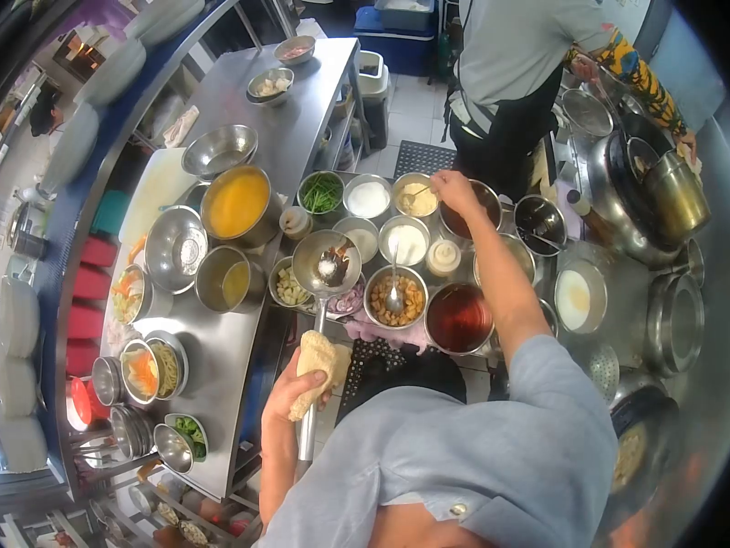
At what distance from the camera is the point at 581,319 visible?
558 millimetres

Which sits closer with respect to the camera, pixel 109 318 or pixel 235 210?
pixel 235 210

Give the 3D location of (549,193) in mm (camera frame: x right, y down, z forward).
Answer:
(556, -237, 678)

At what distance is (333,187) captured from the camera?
725 mm

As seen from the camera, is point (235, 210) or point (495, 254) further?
point (235, 210)

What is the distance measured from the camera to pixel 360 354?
136.1cm

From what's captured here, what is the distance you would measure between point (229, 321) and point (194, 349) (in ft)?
0.483

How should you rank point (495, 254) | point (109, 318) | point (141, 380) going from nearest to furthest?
1. point (495, 254)
2. point (141, 380)
3. point (109, 318)

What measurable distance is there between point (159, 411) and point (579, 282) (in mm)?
1195

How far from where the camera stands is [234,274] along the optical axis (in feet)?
2.168

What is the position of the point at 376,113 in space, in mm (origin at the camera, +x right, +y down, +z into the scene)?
(74, -813, 1252)

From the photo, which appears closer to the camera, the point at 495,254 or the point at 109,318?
the point at 495,254

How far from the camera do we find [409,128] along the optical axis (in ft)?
5.251

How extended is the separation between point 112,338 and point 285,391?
0.789 m

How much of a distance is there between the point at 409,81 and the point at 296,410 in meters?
2.014

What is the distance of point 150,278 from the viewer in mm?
589

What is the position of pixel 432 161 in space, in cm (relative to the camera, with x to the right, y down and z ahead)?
(40.2, -64.8, 150.9)

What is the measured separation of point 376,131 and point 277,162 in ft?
2.683

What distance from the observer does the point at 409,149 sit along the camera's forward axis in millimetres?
1556

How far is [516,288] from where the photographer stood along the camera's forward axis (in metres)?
0.387

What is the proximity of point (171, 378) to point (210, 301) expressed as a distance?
0.249m

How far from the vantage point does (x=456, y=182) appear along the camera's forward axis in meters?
0.513

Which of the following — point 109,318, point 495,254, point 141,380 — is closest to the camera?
point 495,254
